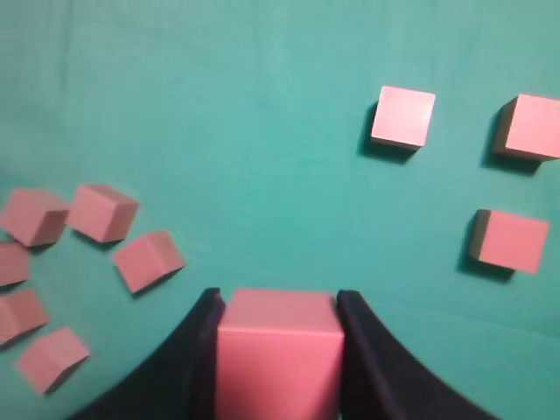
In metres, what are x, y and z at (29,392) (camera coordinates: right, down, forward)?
(-0.199, 0.156, 0.340)

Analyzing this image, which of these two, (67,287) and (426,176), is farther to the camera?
(67,287)

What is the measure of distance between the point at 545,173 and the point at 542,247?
5.0 centimetres

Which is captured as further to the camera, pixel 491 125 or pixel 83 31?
pixel 83 31

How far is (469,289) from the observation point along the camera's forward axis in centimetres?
27.0

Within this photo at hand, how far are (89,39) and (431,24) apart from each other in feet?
0.791

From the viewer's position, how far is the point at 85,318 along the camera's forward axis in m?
0.327

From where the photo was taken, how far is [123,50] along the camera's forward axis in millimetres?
314

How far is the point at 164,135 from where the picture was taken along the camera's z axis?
12.17 inches

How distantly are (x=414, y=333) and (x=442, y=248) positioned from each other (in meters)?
0.058

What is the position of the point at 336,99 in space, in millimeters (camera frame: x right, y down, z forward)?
(36, -62, 283)

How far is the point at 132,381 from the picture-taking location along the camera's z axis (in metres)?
0.075

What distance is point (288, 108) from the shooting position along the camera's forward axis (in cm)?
29.0

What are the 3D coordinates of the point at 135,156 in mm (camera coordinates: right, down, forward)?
(-107, -28, 314)

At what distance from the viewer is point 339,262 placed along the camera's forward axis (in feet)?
0.941

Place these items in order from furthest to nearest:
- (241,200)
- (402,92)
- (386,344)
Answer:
(241,200) → (402,92) → (386,344)

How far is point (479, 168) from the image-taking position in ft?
0.875

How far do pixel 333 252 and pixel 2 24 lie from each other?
31.4cm

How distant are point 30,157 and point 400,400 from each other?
34.6 cm

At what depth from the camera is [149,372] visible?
0.255 feet

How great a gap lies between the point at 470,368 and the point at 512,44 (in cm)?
20.1

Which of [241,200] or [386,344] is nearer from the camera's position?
[386,344]

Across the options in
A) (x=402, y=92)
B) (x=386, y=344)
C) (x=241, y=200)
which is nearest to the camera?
(x=386, y=344)
